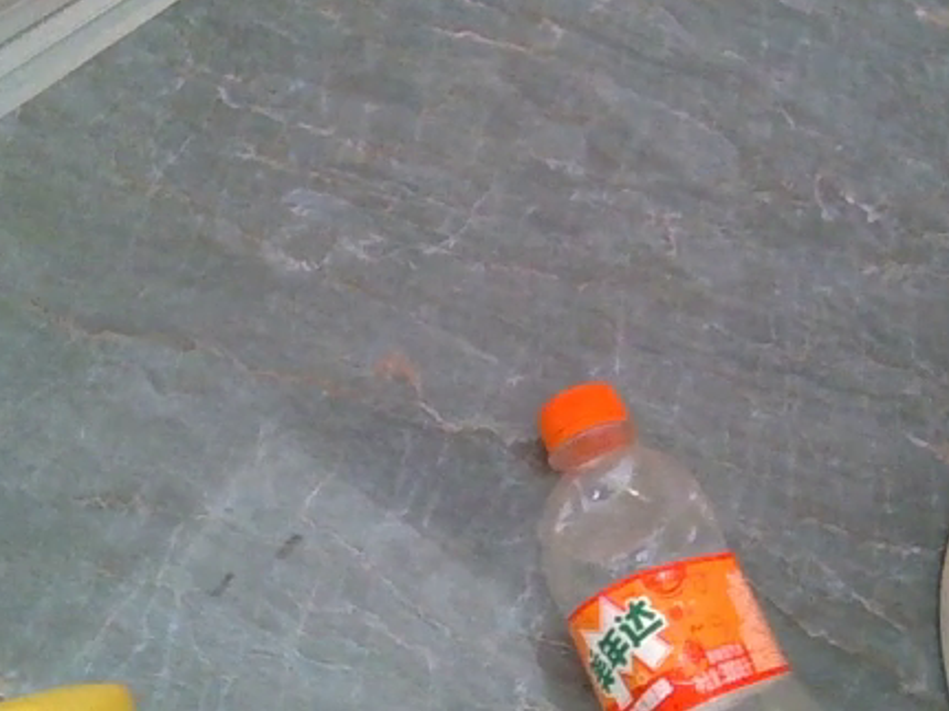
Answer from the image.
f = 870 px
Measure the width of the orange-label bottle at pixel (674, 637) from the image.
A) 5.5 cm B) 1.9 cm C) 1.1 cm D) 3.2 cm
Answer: A) 5.5 cm
